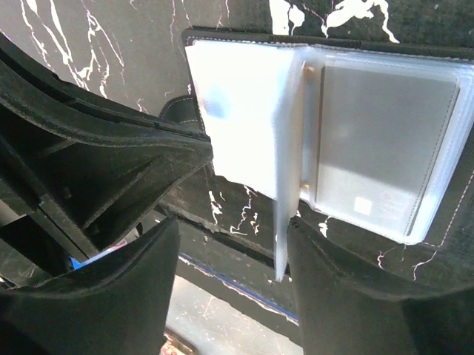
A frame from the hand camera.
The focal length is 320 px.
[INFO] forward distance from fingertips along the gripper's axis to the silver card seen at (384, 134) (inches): 1.0
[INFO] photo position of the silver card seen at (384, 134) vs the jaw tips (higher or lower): higher
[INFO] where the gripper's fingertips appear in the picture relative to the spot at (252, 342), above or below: above
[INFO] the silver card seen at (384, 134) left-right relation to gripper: right
